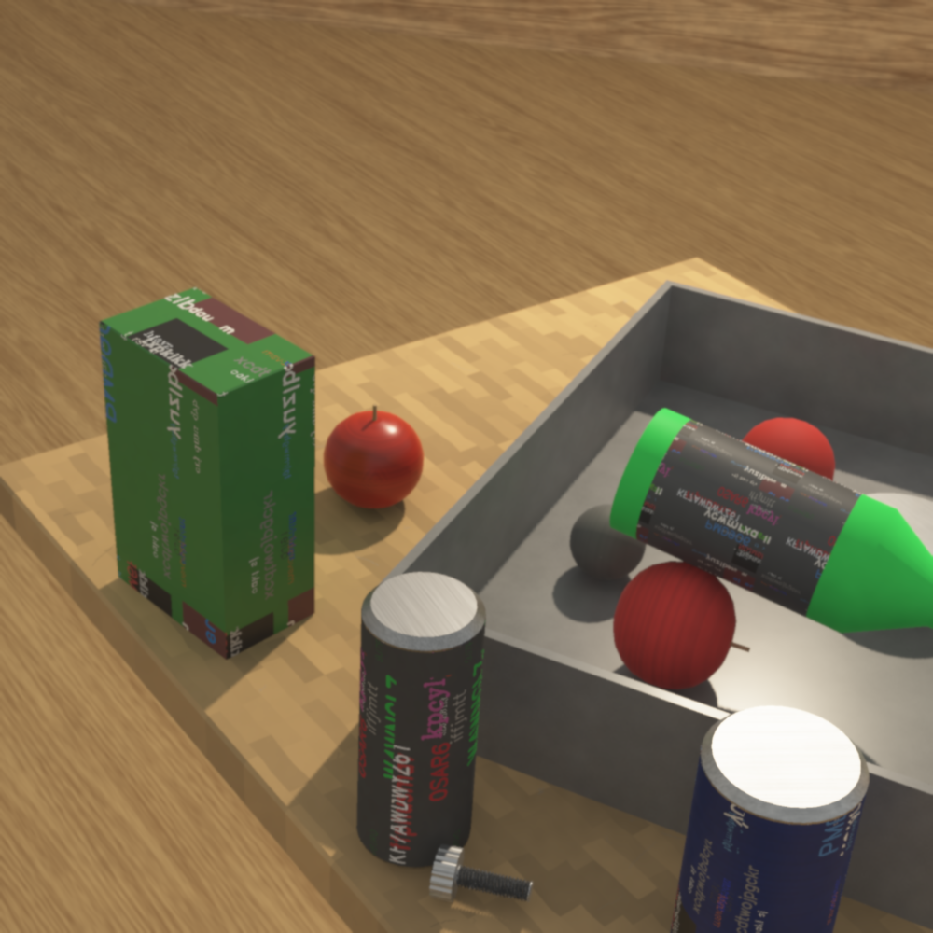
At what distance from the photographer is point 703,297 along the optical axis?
3.635ft

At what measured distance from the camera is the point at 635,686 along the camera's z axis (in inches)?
30.24

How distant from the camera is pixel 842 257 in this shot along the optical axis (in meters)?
3.059

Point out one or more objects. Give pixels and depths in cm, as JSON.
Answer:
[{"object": "bolt", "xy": [466, 877], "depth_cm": 74.5}, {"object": "box", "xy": [212, 467], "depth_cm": 82.5}]

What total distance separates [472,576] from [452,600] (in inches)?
8.15

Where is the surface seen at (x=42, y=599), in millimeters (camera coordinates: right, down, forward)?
(-527, 165, 2101)

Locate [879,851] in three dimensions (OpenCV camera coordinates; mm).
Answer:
(182, 170, 746)

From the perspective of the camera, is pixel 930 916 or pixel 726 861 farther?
pixel 930 916

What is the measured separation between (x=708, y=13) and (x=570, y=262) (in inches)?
43.95

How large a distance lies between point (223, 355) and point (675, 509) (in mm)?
235

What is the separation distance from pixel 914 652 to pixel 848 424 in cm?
22.7

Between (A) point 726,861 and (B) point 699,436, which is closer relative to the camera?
(A) point 726,861

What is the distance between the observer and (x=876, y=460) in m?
1.080

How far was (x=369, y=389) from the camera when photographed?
1129mm

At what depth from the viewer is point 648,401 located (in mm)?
1128

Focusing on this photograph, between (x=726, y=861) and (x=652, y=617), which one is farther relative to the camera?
(x=652, y=617)

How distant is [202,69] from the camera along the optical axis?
3704 mm

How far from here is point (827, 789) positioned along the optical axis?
25.56 inches
